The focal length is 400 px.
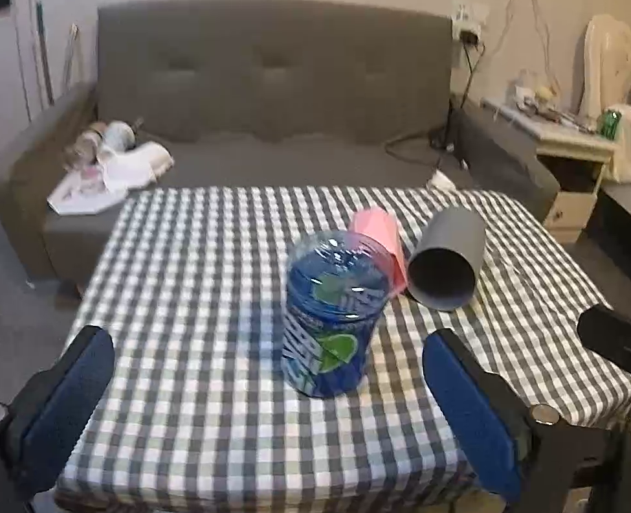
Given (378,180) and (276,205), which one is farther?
(378,180)

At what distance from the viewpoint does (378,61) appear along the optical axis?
112.7 centimetres

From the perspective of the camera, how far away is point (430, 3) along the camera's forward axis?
3.670ft

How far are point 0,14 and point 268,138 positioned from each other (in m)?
1.092

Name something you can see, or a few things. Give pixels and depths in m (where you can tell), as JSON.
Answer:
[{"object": "checked table", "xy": [205, 399], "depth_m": 0.271}, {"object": "clear blue cup", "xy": [331, 316]}]

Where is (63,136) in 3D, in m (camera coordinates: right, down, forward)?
(-0.675, -0.314, 0.881)

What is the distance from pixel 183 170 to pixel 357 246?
837 millimetres

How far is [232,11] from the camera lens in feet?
3.269

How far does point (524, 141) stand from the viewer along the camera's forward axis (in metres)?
1.172

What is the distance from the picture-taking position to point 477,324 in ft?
1.162

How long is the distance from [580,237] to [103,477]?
73.24 inches

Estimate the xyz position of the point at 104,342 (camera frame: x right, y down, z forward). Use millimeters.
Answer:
(-59, 26, 101)

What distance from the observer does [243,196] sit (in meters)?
0.505

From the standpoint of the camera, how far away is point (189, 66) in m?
1.047

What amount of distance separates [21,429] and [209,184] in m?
0.923

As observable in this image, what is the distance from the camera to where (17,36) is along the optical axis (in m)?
0.934

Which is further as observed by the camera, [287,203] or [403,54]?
[403,54]

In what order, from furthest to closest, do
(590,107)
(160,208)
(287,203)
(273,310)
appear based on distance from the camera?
(590,107), (287,203), (160,208), (273,310)
